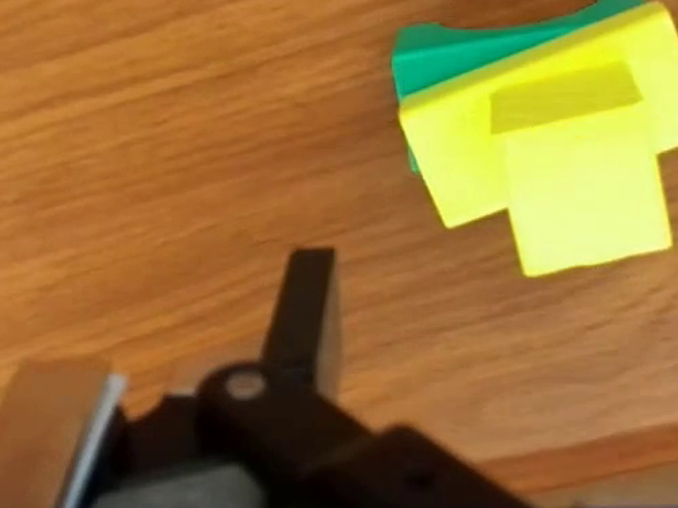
camera depth of the spot at pixel [179, 468] (meters): 0.115
sensor-to-spot at pixel [511, 439] distance (meters): 0.291
the spot at pixel [248, 275] camera depth (meters): 0.279
